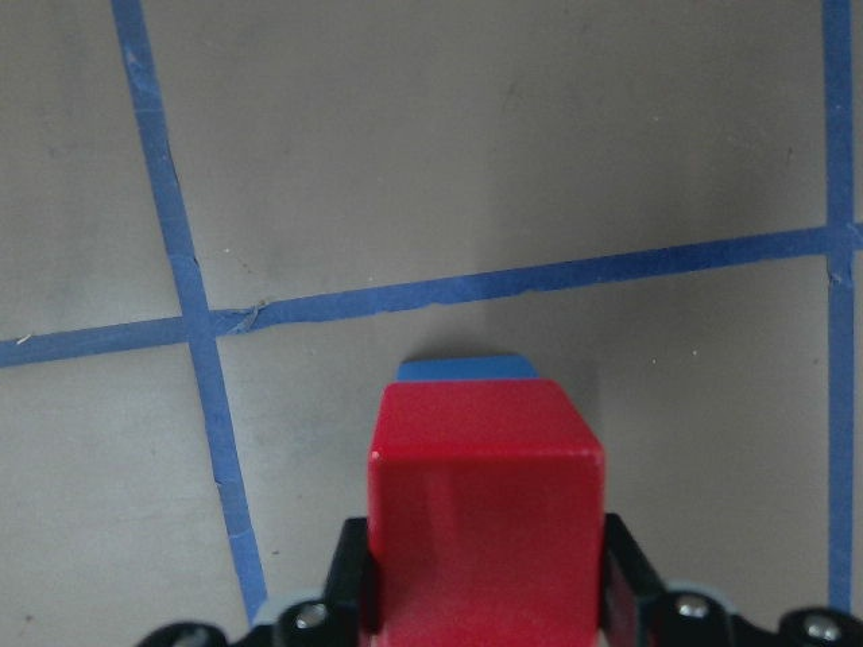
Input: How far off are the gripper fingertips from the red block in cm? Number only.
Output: 4.1
